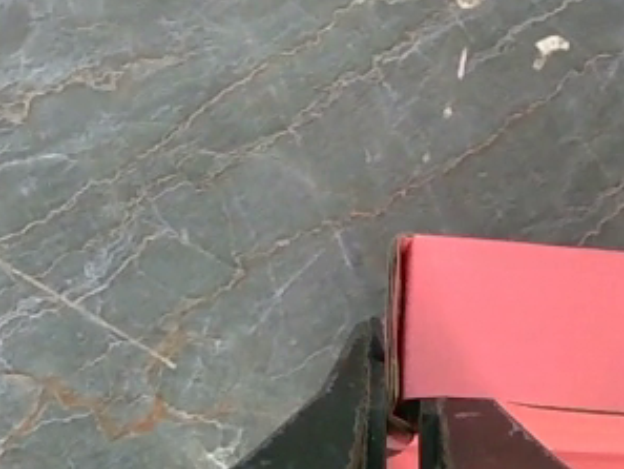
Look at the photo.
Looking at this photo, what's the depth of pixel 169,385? About 20.2 centimetres
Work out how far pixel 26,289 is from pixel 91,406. About 3.3 centimetres
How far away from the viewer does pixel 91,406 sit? About 20.3 centimetres
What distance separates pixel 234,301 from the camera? About 20.3 centimetres
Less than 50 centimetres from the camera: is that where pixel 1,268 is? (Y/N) Y
